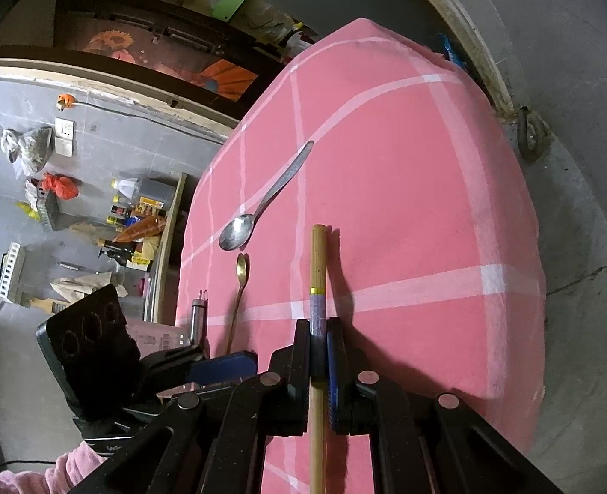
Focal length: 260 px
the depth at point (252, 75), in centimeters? 120.8cm, roughly.
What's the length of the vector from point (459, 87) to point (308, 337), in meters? My estimate is 0.117m.
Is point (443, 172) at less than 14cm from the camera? Yes
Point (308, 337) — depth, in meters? It's about 0.094m away.
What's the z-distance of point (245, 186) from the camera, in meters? Somewhere near 0.234m.
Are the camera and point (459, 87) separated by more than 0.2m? No
